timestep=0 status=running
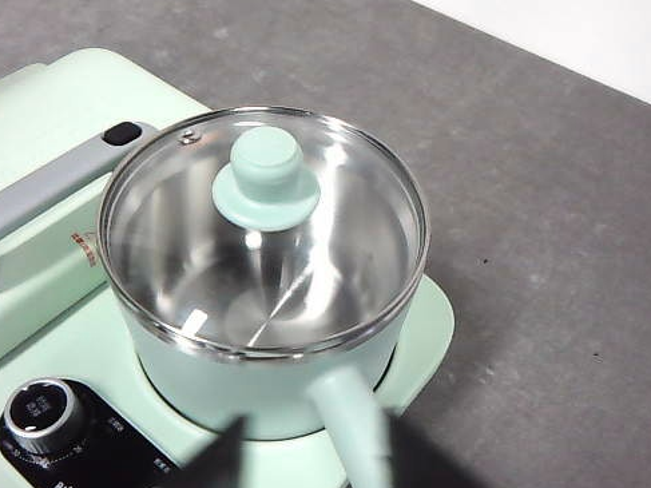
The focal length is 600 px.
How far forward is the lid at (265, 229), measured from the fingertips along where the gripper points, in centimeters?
15.1 cm
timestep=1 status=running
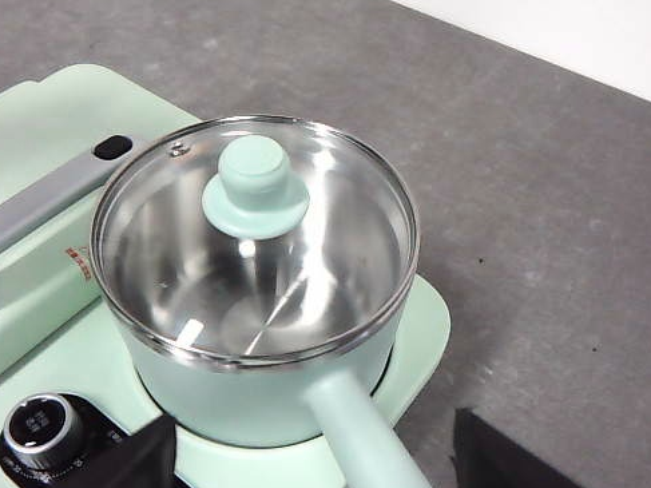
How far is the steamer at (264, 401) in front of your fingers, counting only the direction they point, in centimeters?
13.0 cm
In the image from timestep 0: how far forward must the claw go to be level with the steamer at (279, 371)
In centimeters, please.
12.1 cm
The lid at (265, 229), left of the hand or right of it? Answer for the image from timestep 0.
Left
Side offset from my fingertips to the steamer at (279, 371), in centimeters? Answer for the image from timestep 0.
Left by 1.6 cm
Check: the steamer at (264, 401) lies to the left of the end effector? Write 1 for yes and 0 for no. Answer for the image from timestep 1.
1
